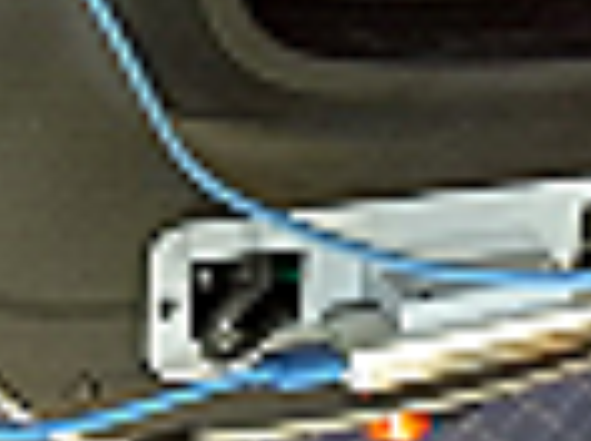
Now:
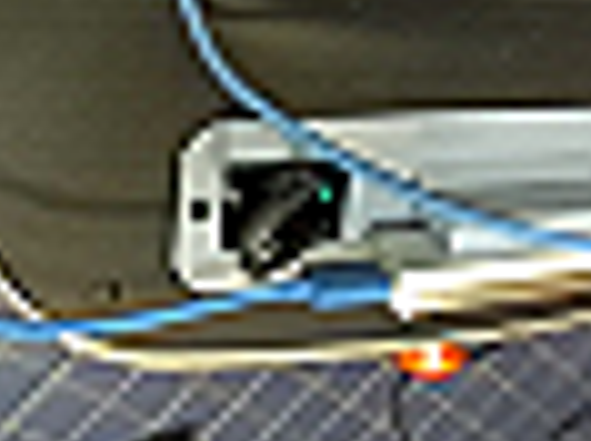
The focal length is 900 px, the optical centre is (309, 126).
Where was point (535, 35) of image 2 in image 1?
[467, 124]
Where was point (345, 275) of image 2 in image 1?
[305, 356]
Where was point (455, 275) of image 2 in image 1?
[405, 350]
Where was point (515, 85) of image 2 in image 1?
[453, 170]
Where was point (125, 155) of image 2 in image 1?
[96, 260]
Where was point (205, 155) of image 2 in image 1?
[172, 255]
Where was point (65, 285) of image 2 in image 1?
[45, 383]
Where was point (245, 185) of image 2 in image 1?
[209, 280]
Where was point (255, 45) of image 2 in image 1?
[210, 153]
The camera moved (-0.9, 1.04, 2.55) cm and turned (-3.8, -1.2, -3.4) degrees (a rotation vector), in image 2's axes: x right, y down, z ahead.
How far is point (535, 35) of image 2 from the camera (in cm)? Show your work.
Same point in image 1: (467, 124)
Lens distortion: small
Without the rotation = (467, 124) rotated by (3.8, 1.2, 3.4) degrees = (488, 74)
Parallax in x = 488 - 535 = -47 px
Pixels from centre = 488 - 309 = 179 px
Depth = (focal length * move right - pixels from centre * move ahead) / parallax = (900 * (-0.9) - 179 * 2.55) / (-47) = (-810 - 456.45) / (-47) = -1266.45 / (-47) = 26.9 cm
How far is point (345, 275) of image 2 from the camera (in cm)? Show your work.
Same point in image 1: (305, 356)
Lens distortion: small
Without the rotation = (305, 356) rotated by (3.8, 1.2, 3.4) degrees = (312, 293)
Parallax in x = 312 - 345 = -33 px
Pixels from centre = 312 - 309 = 3 px
Depth = (focal length * move right - pixels from centre * move ahead) / parallax = (900 * (-0.9) - 3 * 2.55) / (-33) = (-810 - 7.65) / (-33) = -817.65 / (-33) = 24.8 cm
